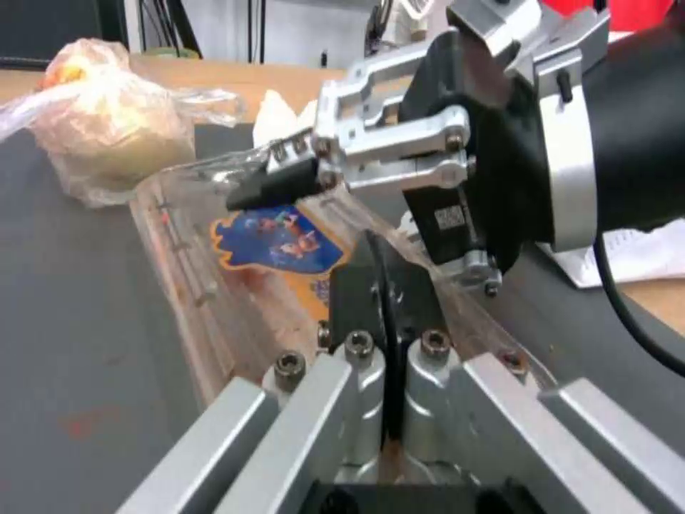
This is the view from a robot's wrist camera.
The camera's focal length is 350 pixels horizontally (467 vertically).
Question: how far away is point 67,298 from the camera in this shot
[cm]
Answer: 17.2cm

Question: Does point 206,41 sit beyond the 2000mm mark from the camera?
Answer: Yes

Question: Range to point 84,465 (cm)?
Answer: 12.2cm

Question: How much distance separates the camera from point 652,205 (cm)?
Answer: 11.0cm

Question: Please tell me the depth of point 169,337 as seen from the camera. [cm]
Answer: 16.5cm

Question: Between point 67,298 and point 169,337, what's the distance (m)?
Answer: 0.057m

